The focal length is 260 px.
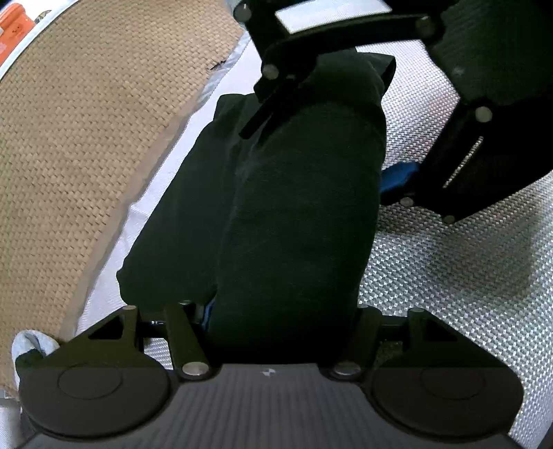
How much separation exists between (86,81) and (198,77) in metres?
0.259

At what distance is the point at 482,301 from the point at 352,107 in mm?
134

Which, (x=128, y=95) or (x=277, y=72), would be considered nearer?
(x=277, y=72)

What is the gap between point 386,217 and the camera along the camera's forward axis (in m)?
0.176

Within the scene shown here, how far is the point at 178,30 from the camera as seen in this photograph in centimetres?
43.8

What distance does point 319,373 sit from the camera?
60 mm

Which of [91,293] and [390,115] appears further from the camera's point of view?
[91,293]

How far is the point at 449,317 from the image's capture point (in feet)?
0.400

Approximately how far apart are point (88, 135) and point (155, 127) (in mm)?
146

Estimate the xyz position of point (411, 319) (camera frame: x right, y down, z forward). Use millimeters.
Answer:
(52, 33, 85)

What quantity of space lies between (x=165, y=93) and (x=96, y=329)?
545 mm

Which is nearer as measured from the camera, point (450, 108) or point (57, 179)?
point (450, 108)

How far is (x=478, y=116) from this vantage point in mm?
75

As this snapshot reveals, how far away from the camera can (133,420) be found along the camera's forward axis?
0.125 feet

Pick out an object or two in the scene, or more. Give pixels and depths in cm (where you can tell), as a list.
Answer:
- dark green folded cloth garment (297, 214)
- tan woven mat (86, 145): 39.3 cm

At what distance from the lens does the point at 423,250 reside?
15.1 cm

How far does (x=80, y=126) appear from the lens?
374 millimetres

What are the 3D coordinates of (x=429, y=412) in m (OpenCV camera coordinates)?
(0.034, 0.040, 0.040)
